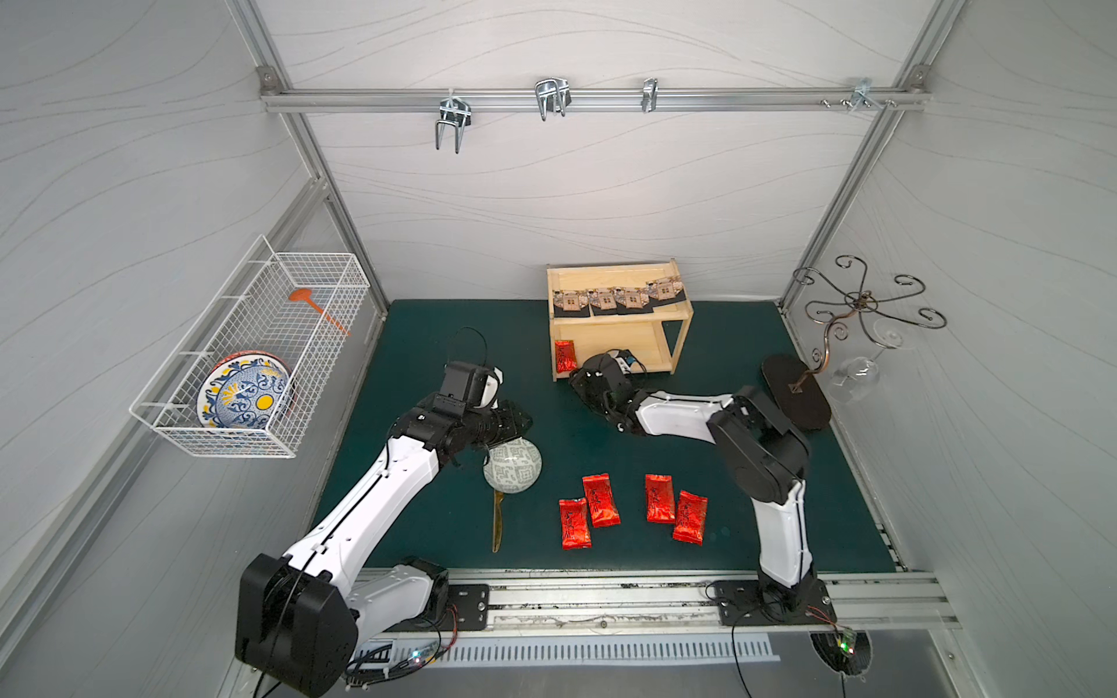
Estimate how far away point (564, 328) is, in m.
1.147
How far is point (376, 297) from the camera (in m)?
1.211
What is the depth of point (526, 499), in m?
0.862
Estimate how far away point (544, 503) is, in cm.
86.7
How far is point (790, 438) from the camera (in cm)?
56.0
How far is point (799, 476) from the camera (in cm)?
56.2
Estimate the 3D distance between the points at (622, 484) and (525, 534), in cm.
22.3
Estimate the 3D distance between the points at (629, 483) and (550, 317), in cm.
38.7
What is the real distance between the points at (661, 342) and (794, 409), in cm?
35.1
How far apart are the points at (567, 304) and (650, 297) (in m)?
0.189
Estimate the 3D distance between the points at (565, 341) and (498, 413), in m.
0.403
